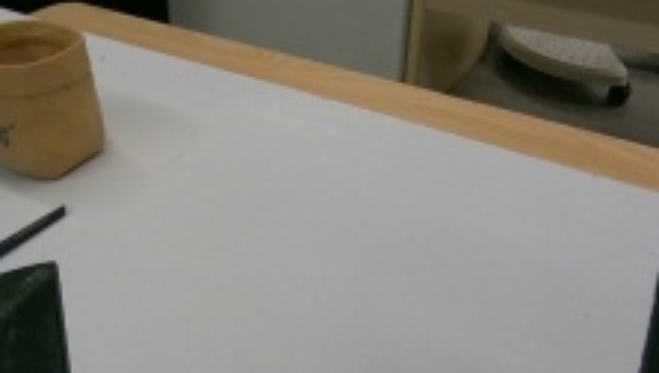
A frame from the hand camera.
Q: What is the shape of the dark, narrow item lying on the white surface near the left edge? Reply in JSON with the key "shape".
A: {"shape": "long, thin and straight"}
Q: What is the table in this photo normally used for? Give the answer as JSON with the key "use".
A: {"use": "holding things up on a flat surface to work with"}
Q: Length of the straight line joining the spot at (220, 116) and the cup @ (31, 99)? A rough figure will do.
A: 0.14 metres
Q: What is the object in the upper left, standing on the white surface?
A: A tan, open-topped container
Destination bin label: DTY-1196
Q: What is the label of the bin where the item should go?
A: The item should go in the bin labelled DTY-1196.
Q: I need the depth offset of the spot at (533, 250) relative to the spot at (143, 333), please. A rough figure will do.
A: 0.06 metres
